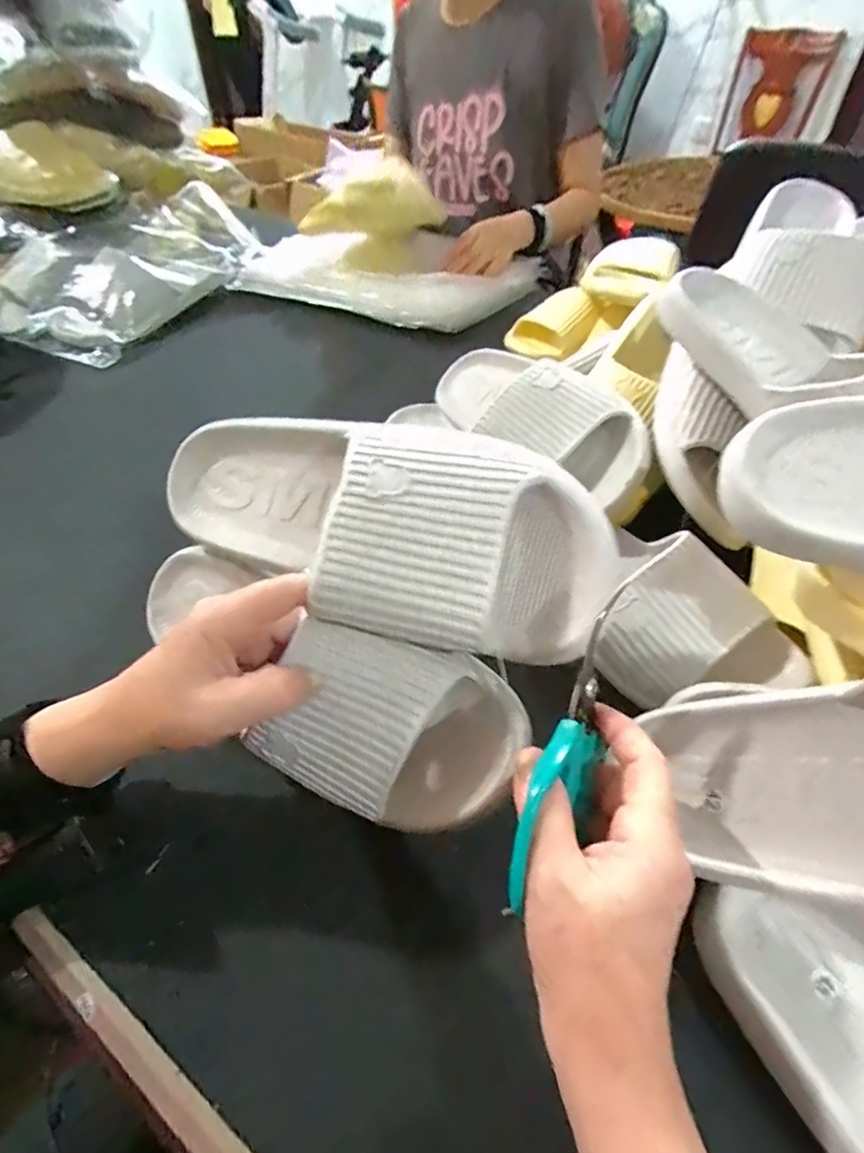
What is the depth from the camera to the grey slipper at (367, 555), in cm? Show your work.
Edge pixels: (167, 478), (619, 578)
Physical span parallel to the image plane ≈ 25.9 cm
Span in pixels = √((619 - 167)² + (578 - 478)²) = 463 px
Focal length ≈ 560 px
Depth = focal length × physical span / span in pixels = 560 × 25.9 / 463 = 31.3 cm
